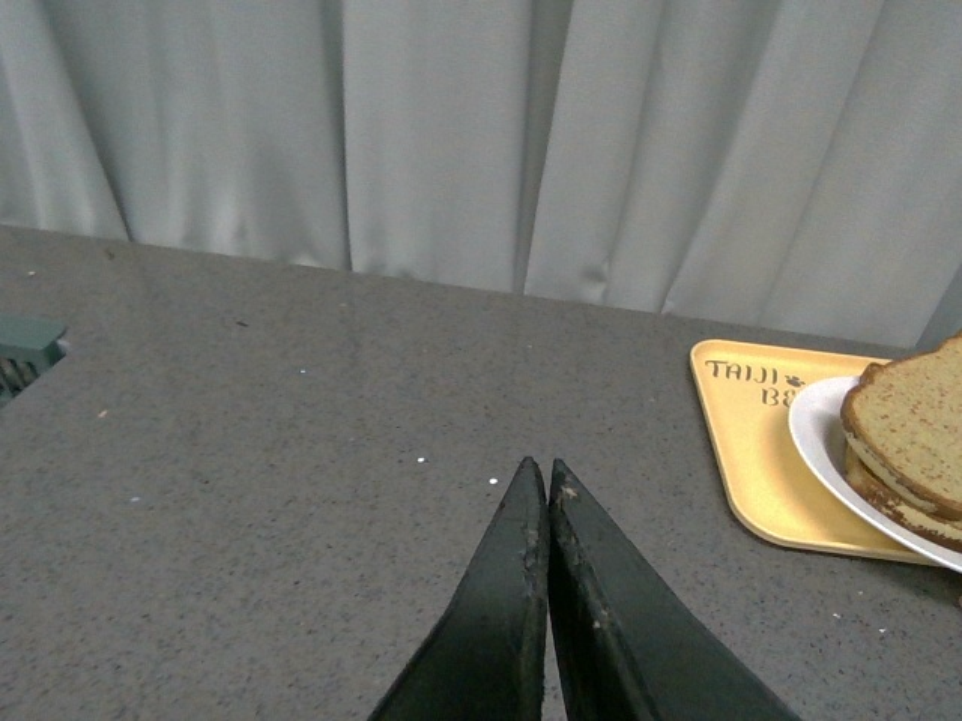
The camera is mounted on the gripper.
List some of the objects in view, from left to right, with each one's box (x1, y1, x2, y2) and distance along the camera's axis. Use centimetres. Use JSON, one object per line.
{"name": "gray curtain", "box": [0, 0, 962, 347], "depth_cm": 49.2}
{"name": "yellow tray", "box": [690, 339, 932, 565], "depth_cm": 51.2}
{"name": "white plate", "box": [789, 377, 962, 572], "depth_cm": 43.5}
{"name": "bread sandwich", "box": [842, 333, 962, 551], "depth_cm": 38.4}

